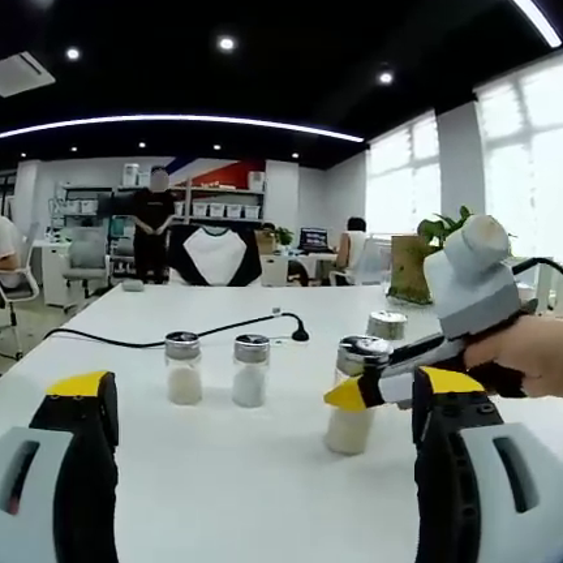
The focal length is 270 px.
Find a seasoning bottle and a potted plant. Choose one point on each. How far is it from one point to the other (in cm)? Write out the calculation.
Seasoning bottle: pixel (250, 347), depth ≈ 30.5 cm
Potted plant: pixel (409, 249), depth ≈ 91.0 cm
Difference across the image ≈ 55.4 cm
Depth difference = 91.0 - 30.5 = 60.5 cm
Distance = √(difference across the image² + depth difference²) = √(55.4² + 60.5²) = 82.0 cm
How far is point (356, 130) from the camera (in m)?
4.013
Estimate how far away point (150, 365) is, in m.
0.385
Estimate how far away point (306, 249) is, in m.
3.382
